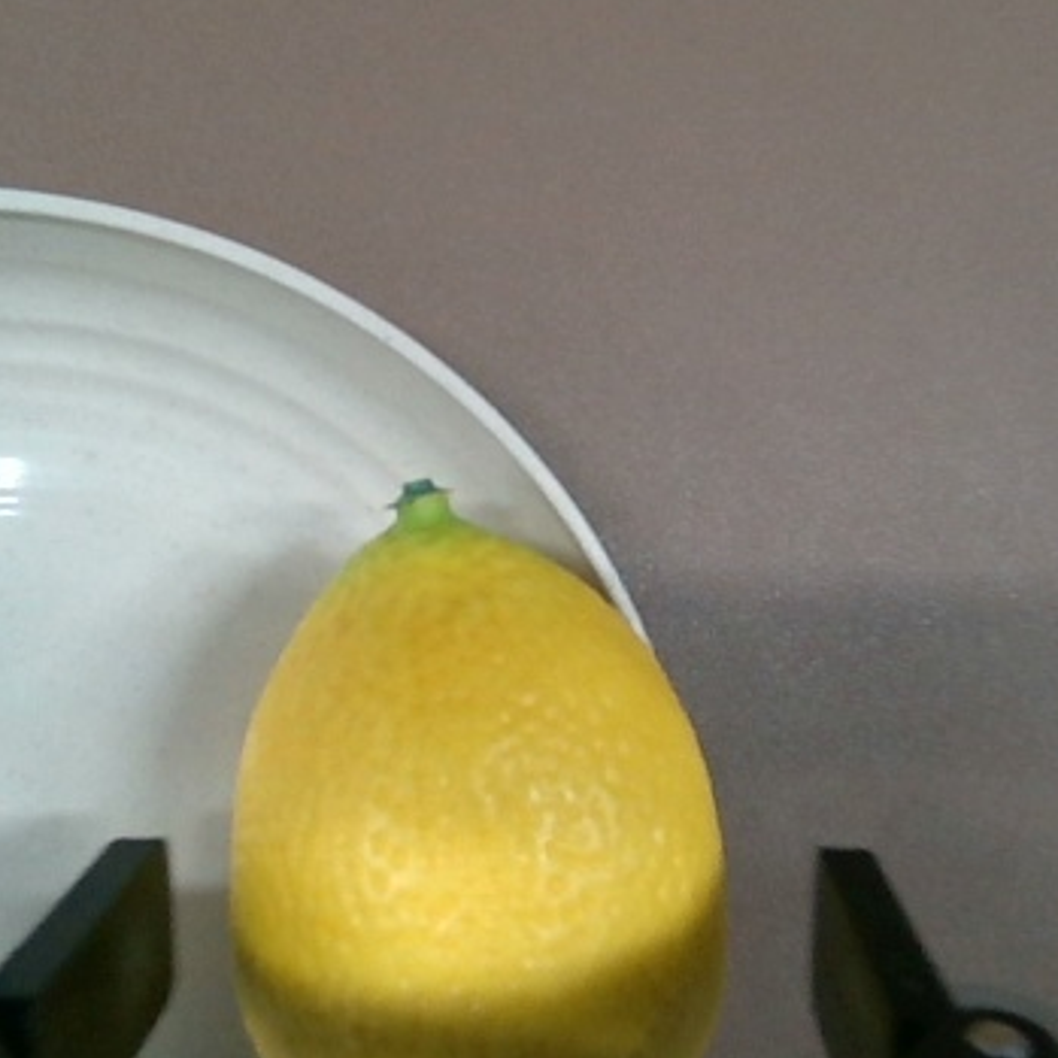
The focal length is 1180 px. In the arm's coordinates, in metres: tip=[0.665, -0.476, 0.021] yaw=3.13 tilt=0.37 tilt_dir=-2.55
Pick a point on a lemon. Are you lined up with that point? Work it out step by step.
Lemon: at (480, 886)
Going straight down, the gripper lands at: (493, 912)
Offset right in the picture ≈ -0.011 m
Offset up in the picture ≈ 0.014 m
Picture right, in the arm's axes = (cos(yaw), sin(yaw)) = (cos(3.13), sin(3.13)) = (-1.000, 0.012)
Picture up, in the arm's axes = (-sin(yaw), cos(yaw)) = (-0.012, -1.000)
Move = offset right × picture right + offset up × picture up = -0.011 × (-1.000, 0.012) + 0.014 × (-0.012, -1.000) = (0.011, -0.014) m
Target = tip + move = (0.665, -0.476) + (0.011, -0.014) = (0.676, -0.490) m
Distance to move = √(0.011² + (-0.014)²) = 0.018 m
Lined up (within 0.02 m)? 0.018 < 0.02, so yes
